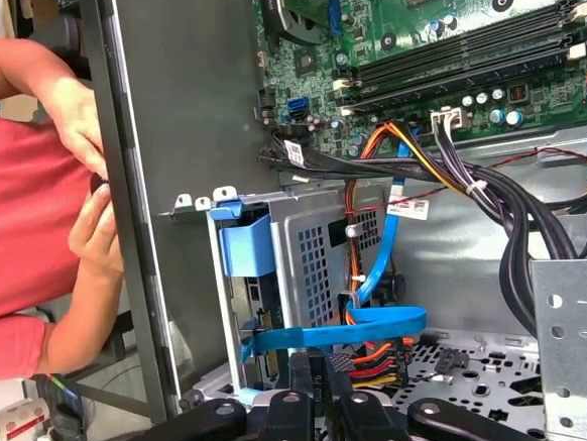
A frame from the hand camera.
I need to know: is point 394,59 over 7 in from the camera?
yes
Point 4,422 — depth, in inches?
The z-distance from the camera to point 4,422 is 35.9 in.
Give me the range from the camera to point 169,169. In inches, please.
The z-distance from the camera to point 169,169 is 10.3 in.
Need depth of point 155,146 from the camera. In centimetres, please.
Measured from the camera, point 155,146 is 24.9 cm away.
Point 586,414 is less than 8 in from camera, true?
yes
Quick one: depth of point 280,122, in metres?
From the lens, point 280,122 is about 0.356 m away.
